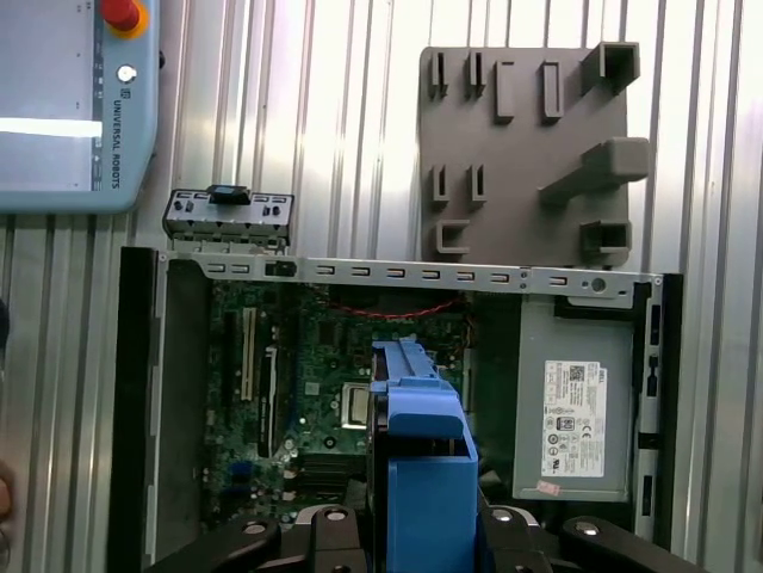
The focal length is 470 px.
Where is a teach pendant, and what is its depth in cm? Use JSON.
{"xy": [72, 108], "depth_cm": 42.9}
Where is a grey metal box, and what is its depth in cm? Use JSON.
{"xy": [572, 407], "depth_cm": 31.5}
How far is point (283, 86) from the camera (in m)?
0.467
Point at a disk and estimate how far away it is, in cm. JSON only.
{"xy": [417, 443], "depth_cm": 11.0}
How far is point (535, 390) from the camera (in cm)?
31.4
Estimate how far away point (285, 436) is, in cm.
44.7
